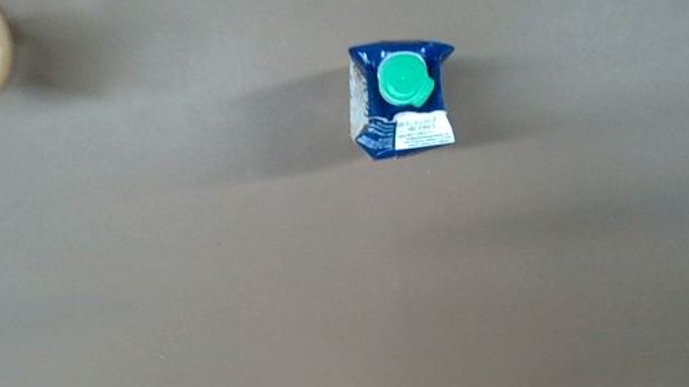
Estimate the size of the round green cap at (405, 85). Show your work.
Actual size ~ 3.3 cm
Endpoints: (405, 51), (405, 105)
Size in the image = 105 - 51 = 54 px
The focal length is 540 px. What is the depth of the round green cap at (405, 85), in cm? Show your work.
Depth = focal length * actual size / size in the image = 540 * 3.3 / 54 = 33.0 cm
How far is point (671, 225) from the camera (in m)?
0.558
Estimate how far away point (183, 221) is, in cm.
56.3
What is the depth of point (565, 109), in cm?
52.5
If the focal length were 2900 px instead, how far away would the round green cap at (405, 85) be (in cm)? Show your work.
Depth = focal length * actual size / size in the image = 2900 * 3.3 / 54 = 177.2 cm
